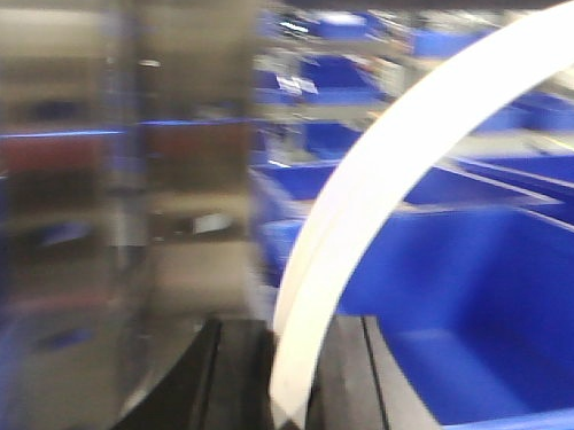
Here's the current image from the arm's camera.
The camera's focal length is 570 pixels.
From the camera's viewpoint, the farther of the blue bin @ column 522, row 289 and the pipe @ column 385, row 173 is the blue bin.
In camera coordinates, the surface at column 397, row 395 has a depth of 8.9 centimeters.
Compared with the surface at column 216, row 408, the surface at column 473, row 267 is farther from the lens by 60.5 centimeters.
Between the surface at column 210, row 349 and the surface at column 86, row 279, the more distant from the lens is the surface at column 86, row 279.
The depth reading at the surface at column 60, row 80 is 24.2 centimeters.
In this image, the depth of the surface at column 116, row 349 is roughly 26.6 centimeters.
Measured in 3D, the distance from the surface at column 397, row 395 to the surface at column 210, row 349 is 3.2 centimeters.
